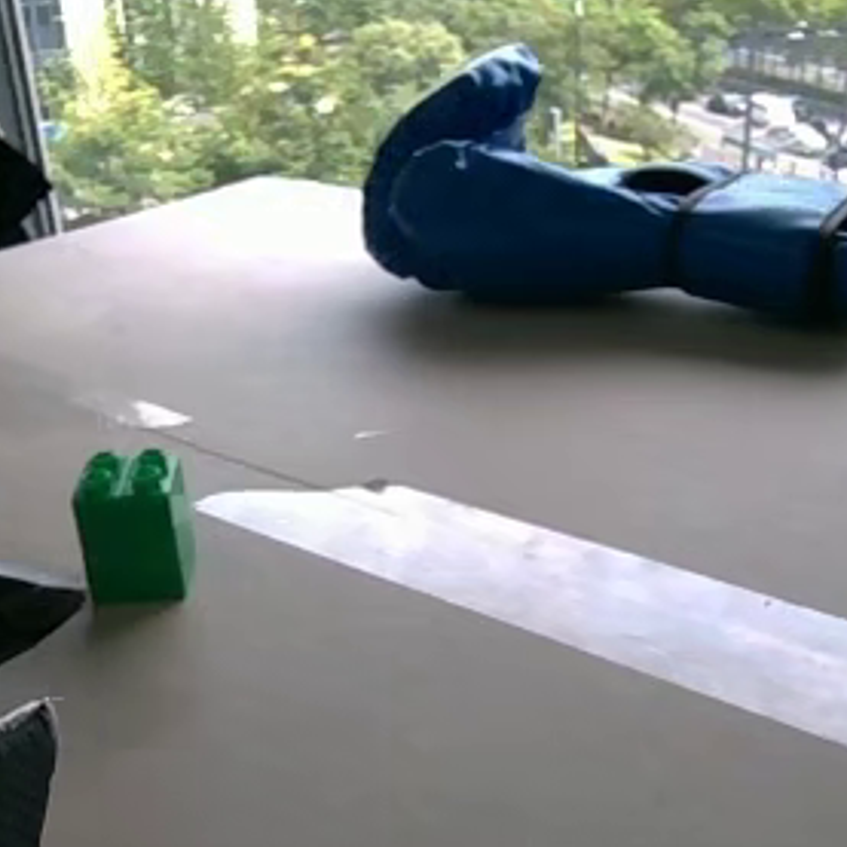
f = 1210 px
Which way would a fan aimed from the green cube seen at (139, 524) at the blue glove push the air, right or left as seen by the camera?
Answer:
right
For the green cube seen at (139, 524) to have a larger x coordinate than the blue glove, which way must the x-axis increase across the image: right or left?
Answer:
left
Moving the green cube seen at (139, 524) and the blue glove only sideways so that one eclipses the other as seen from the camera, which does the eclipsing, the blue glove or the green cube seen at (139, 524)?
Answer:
the green cube
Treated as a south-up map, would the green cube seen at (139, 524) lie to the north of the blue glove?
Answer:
yes
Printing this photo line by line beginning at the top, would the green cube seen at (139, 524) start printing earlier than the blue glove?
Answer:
no
